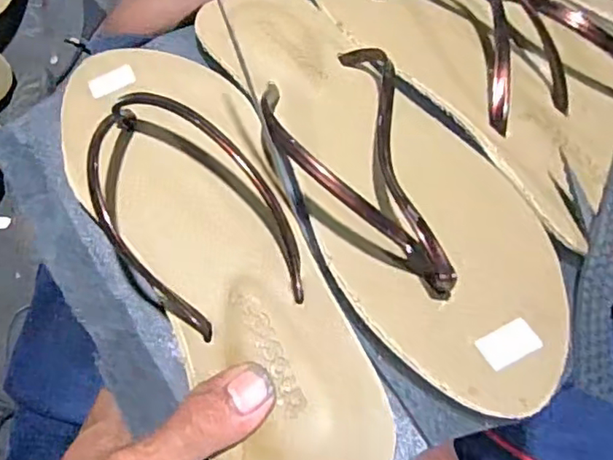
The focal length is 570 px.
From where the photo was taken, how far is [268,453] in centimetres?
22.4

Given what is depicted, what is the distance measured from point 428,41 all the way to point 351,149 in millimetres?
103

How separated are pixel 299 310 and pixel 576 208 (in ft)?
0.44

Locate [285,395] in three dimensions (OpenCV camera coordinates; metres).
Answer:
(-0.011, 0.063, 0.229)

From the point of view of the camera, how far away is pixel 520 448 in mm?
395

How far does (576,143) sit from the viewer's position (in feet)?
1.01

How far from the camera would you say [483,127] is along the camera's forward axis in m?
0.31

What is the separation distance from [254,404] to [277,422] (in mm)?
13

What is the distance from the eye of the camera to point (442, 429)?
0.24 m

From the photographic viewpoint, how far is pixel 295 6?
0.33 metres

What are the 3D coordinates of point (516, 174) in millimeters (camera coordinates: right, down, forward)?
(94, -28, 297)

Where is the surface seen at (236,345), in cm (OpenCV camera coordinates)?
(-3.1, 4.7, 23.8)

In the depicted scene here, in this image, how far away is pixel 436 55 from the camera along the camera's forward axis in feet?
1.09

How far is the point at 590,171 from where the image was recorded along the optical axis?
0.30 meters

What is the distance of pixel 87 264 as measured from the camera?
26.6cm

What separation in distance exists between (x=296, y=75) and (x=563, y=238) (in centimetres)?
14.4
